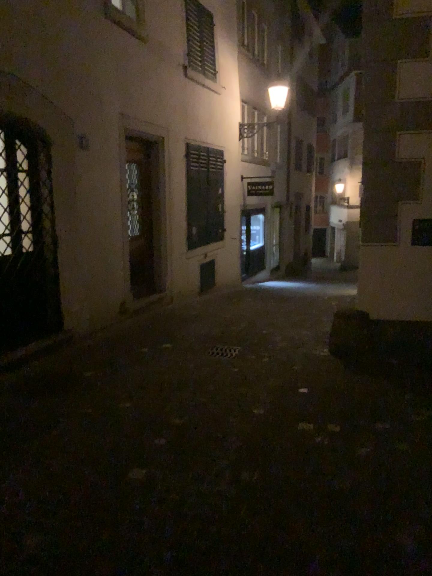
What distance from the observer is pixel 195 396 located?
4.12m

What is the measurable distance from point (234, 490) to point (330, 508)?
0.53m

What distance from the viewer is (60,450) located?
125 inches

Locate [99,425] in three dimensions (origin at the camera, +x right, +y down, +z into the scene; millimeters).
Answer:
(-852, 1054, 3543)

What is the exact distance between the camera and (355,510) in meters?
2.45

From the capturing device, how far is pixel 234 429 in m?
3.45

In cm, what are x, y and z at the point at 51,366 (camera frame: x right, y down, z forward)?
(-163, 85, 482)

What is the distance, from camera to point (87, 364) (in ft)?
16.1

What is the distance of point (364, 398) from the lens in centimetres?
394

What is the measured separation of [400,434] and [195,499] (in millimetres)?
1524

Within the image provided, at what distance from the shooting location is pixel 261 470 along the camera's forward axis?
289cm

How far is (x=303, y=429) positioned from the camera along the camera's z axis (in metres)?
3.41

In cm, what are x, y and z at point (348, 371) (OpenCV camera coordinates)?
(127, 85, 459)

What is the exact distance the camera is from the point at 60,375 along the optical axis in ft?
15.0

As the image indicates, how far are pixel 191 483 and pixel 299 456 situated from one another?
2.34 feet
